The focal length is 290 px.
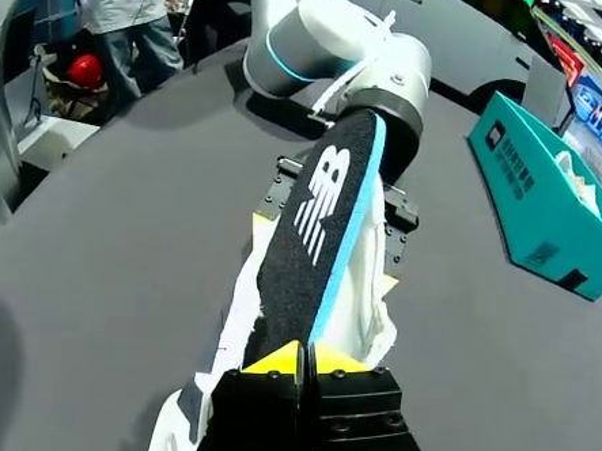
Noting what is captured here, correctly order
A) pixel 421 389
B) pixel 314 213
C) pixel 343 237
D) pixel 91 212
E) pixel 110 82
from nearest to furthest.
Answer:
pixel 343 237
pixel 314 213
pixel 421 389
pixel 91 212
pixel 110 82

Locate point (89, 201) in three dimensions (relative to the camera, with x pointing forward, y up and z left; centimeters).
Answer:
(24.6, 2.8, 22.6)

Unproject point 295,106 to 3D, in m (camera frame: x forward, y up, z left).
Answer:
(0.452, 0.198, 0.009)

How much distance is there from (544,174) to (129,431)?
21.08 inches

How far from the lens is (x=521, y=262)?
321 mm

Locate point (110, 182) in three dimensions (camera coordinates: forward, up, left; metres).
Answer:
(0.268, 0.050, 0.212)

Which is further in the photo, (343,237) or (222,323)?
(222,323)

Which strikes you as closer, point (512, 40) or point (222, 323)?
point (222, 323)

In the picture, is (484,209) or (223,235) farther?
(484,209)

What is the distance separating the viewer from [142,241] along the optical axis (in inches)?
9.24

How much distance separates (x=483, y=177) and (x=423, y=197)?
21.2 centimetres

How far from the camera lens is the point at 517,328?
259 millimetres

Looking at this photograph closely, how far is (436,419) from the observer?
0.599 ft

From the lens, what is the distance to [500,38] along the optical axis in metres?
1.578

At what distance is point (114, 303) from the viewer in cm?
19.2

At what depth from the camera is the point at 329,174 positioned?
0.149 meters

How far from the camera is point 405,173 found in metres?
0.395

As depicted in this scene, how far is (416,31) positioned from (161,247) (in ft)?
8.179

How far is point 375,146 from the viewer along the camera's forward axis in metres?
0.130

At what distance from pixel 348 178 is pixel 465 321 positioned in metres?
0.224

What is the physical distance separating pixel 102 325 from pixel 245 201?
18.2cm

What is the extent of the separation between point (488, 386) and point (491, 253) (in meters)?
0.189

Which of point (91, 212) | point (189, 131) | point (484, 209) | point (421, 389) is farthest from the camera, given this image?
point (484, 209)
